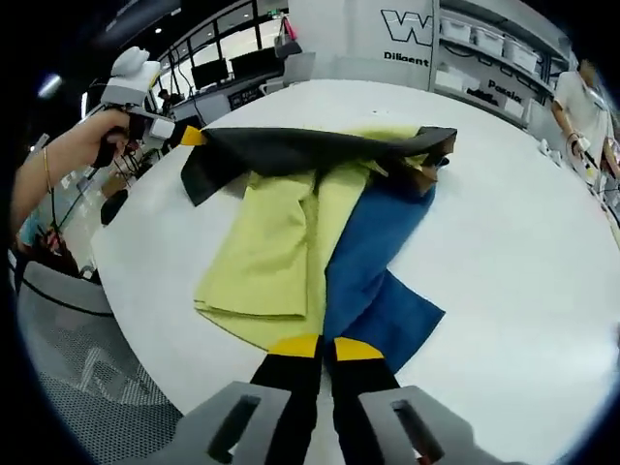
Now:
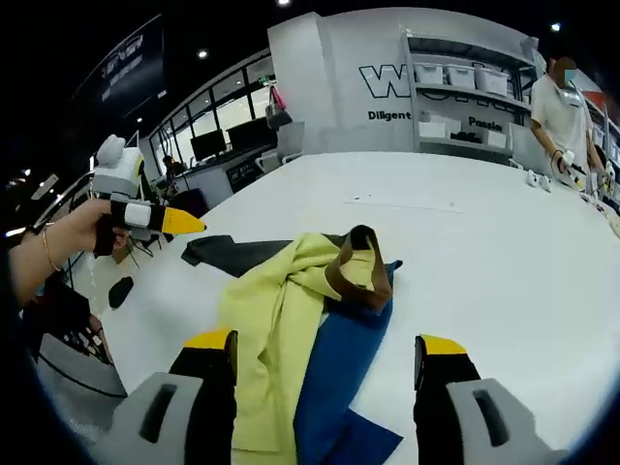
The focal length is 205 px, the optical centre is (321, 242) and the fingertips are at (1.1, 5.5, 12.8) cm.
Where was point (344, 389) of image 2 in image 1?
[384, 247]
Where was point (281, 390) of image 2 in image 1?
[317, 240]
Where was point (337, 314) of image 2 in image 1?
[377, 191]
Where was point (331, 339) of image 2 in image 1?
[371, 208]
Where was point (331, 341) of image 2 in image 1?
[371, 210]
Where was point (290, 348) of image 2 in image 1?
[333, 198]
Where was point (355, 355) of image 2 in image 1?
[393, 222]
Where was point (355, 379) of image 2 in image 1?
[394, 243]
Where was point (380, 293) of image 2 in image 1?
[427, 176]
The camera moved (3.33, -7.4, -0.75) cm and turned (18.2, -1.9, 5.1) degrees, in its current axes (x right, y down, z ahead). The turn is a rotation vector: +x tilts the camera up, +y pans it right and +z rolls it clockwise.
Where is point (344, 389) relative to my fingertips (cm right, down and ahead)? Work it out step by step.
In image 1: (384, 247)
Lens distortion: too large to triangulate
Depth: about 14.8 cm
Right of the camera: about 2.0 cm
Down from the camera: about 13.2 cm
From the fingertips = (right, down, depth) - fingertips = (2.0, 13.2, 14.8) - (1.1, 5.5, 12.8) = (0.9, 7.7, 2.0) cm
Is that point where the fingertips would close? no
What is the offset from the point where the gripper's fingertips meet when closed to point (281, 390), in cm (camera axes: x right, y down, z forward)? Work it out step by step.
In image 1: (317, 240)
Lens distortion: too large to triangulate
Depth: about 15.1 cm
Right of the camera: about -3.7 cm
Down from the camera: about 13.8 cm
From the fingertips = (right, down, depth) - fingertips = (-3.7, 13.8, 15.1) - (1.1, 5.5, 12.8) = (-4.8, 8.3, 2.3) cm
Is that point where the fingertips would close? no
